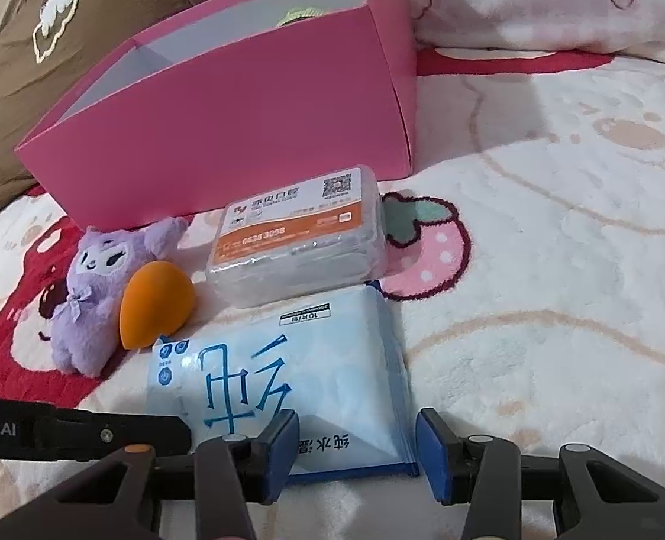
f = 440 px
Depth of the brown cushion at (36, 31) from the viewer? 499 millimetres
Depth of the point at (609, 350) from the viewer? 153 millimetres
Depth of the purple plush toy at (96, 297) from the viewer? 256 millimetres
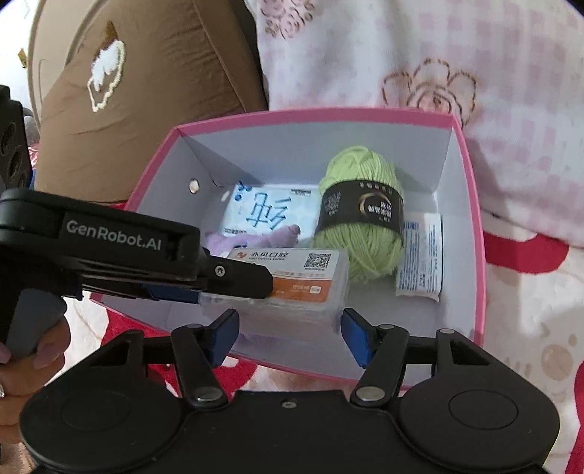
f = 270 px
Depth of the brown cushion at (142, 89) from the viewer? 295 millimetres
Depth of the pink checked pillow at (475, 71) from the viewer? 175 millimetres
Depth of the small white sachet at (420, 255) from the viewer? 237 millimetres
